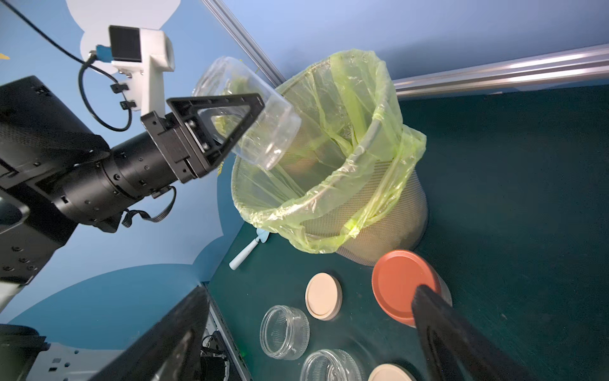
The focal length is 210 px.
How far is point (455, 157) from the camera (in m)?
0.429
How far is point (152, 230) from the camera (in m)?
0.655
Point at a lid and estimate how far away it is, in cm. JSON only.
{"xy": [402, 270], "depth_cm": 28.7}
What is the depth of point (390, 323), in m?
0.361
